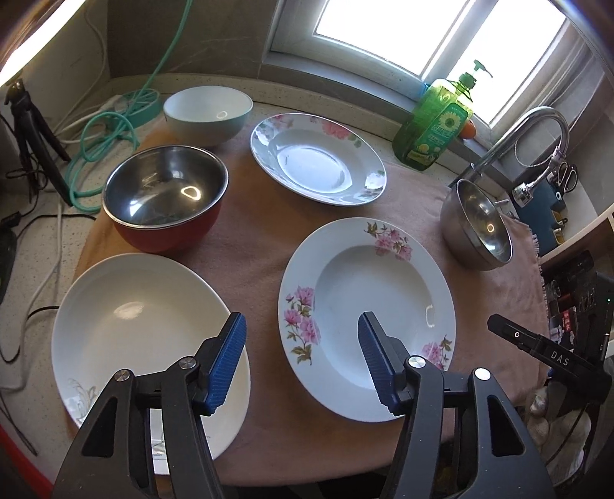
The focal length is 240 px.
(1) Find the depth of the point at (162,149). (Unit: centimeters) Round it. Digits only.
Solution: 18
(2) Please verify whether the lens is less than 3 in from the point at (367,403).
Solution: Nope
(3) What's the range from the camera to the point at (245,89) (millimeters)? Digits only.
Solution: 367
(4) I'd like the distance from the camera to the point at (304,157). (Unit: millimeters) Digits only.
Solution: 295
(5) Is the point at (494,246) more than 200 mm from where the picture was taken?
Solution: Yep
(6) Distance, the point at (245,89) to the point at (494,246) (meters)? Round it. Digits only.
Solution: 0.53
